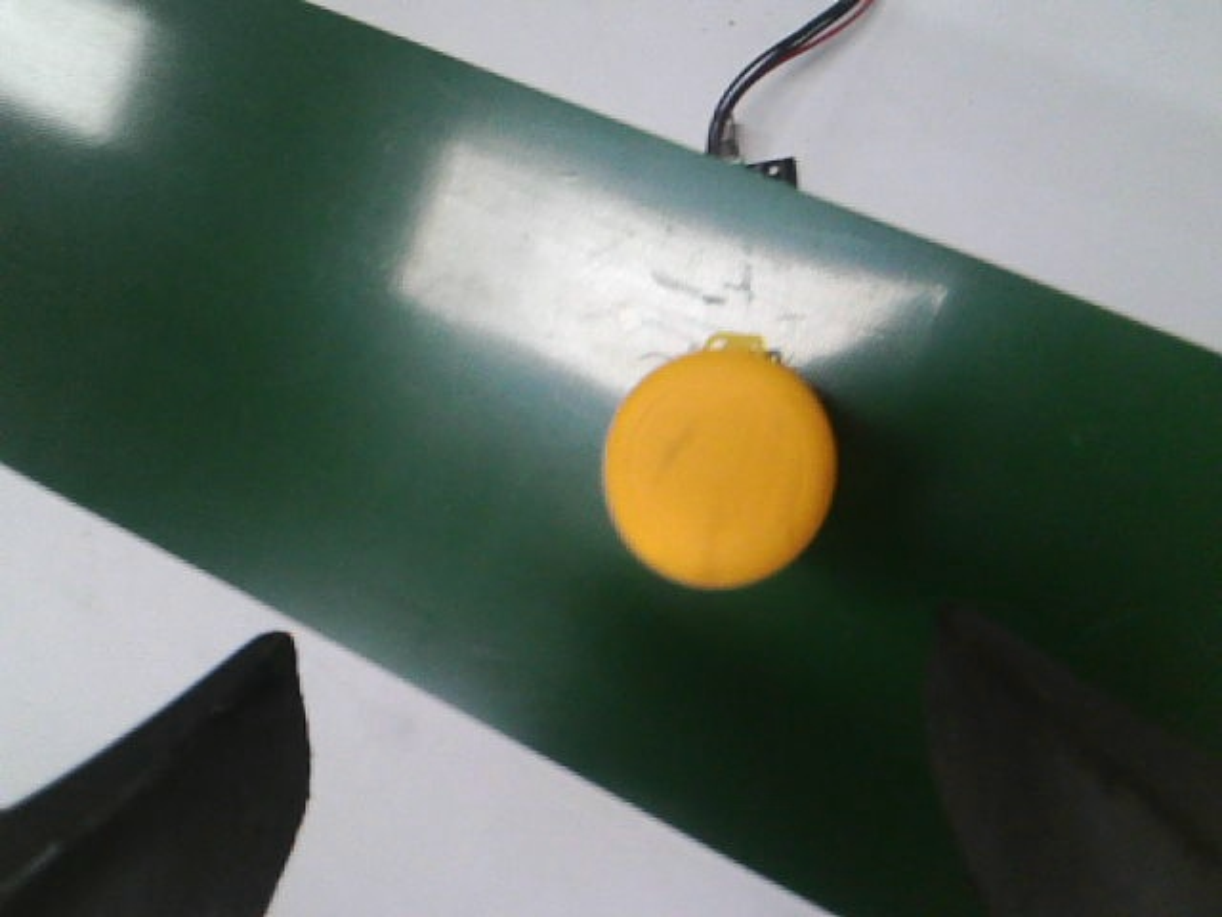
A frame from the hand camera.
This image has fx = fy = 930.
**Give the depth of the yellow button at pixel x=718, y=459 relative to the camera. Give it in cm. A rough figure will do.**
14

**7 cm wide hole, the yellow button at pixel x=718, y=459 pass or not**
Yes

